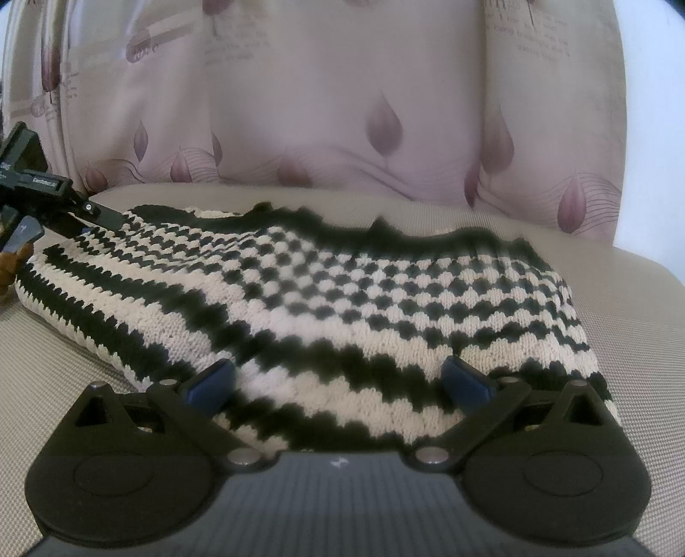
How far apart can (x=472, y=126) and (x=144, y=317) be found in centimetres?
43.4

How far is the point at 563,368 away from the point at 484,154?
340 mm

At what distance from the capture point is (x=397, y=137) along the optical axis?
1.360 ft

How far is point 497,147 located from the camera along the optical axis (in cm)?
35.3

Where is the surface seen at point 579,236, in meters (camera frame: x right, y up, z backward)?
(0.388, 0.072, -0.389)

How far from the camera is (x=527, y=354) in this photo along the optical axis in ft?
0.43

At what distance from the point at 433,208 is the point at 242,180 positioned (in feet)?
1.03

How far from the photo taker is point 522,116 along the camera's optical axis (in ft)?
1.04

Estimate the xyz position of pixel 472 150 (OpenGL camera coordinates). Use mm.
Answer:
(193, 184, -387)

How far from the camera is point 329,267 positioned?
21.2 centimetres

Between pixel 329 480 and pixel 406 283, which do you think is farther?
pixel 406 283

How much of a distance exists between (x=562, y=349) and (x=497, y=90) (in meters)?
0.34

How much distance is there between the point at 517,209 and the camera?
395mm

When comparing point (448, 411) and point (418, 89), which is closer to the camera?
point (448, 411)

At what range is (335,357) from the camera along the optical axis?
0.15 m

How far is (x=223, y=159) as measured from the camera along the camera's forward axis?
48.8cm

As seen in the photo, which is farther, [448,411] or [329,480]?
[448,411]

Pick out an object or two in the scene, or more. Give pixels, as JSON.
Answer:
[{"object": "cushion", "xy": [51, 351]}]
